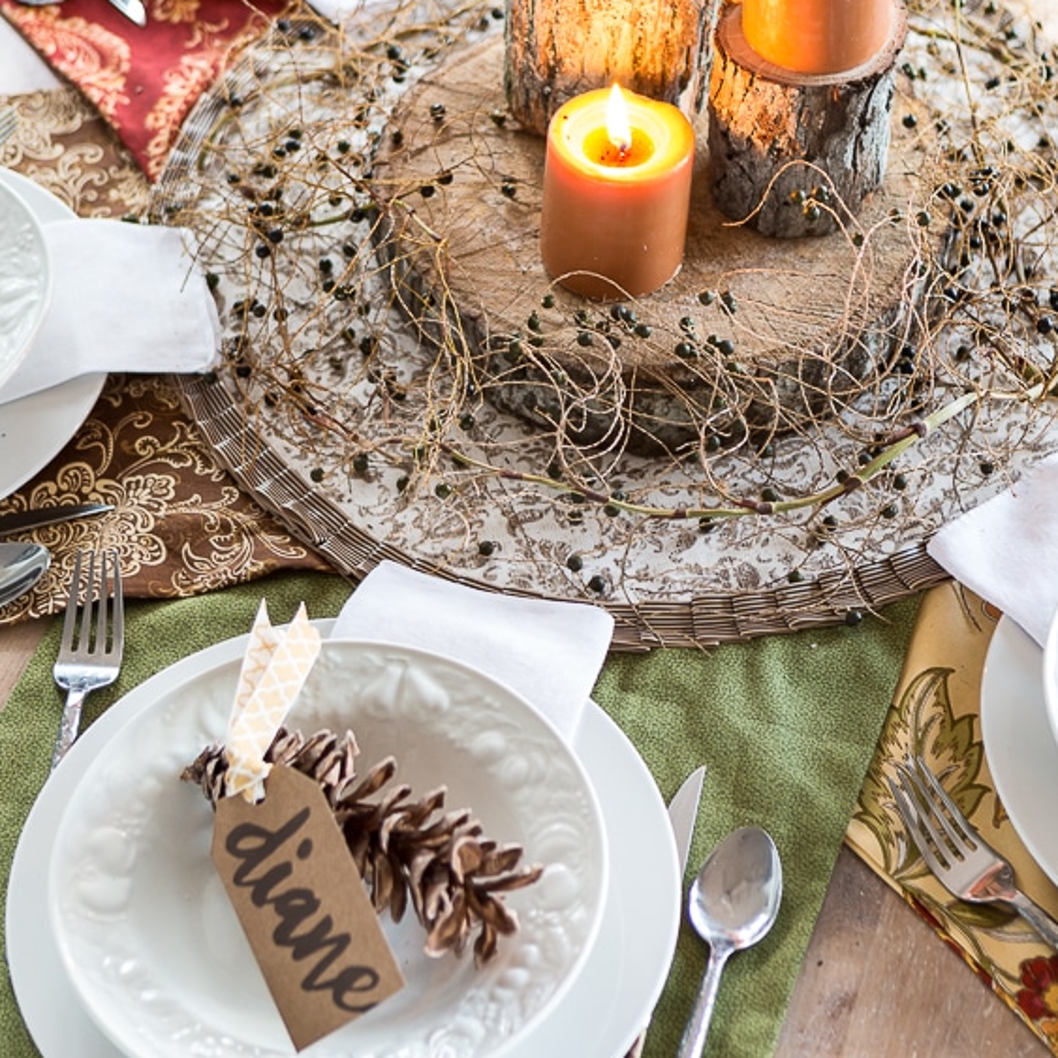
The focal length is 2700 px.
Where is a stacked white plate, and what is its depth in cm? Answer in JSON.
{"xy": [450, 1021], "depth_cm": 104.9}
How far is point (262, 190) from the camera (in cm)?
147.4
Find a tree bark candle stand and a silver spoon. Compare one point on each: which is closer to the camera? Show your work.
Tree bark candle stand: pixel (647, 344), depth ≈ 132.4 cm
Silver spoon: pixel (726, 931), depth ≈ 113.2 cm
Depths: 113.2 < 132.4
Closer: silver spoon
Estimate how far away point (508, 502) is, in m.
1.31
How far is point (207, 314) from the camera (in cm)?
137.7
